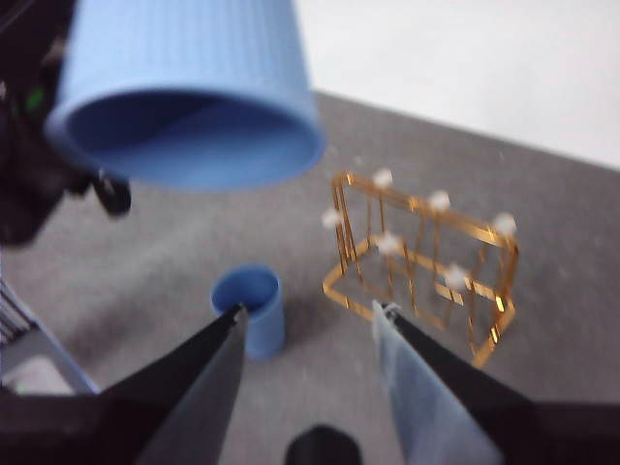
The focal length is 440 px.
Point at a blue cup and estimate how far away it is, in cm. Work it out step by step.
Position in the image: (250, 285)
Opposite edges: (228, 272), (284, 342)
Size in pixels = √((284 − 228)² + (342 − 272)²) = 90 px
Actual size ≈ 11.3 cm
Depth = focal length × actual size / size in pixels = 440 × 11.3 / 90 = 55.2 cm
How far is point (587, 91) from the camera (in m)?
0.686
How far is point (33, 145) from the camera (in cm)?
25.7
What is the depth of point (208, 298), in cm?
62.8
